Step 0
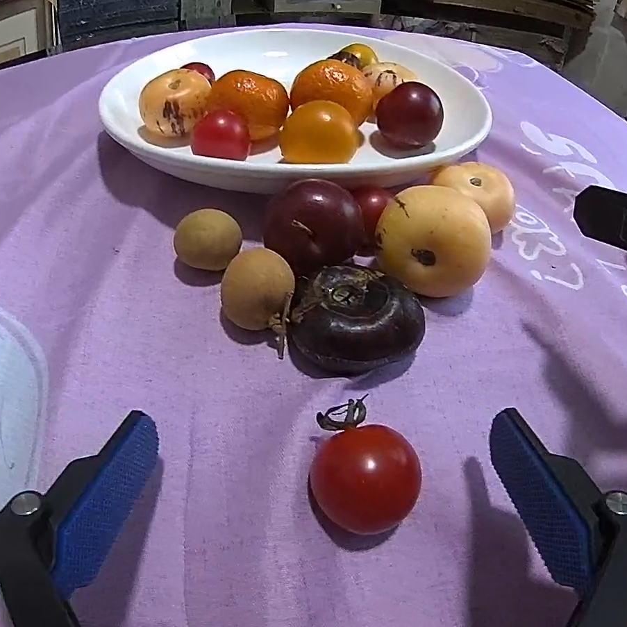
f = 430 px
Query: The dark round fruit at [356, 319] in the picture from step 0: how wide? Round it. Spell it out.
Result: two inches
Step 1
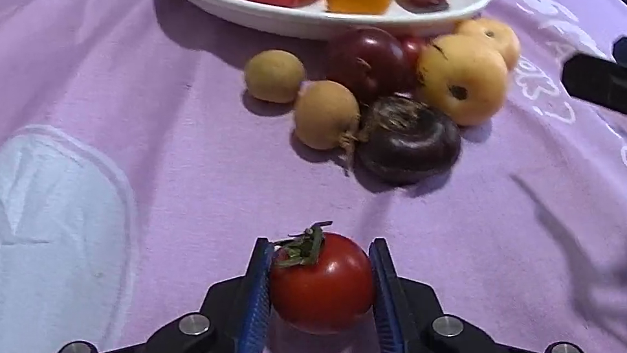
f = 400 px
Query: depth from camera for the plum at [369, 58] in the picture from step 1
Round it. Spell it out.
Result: seven inches
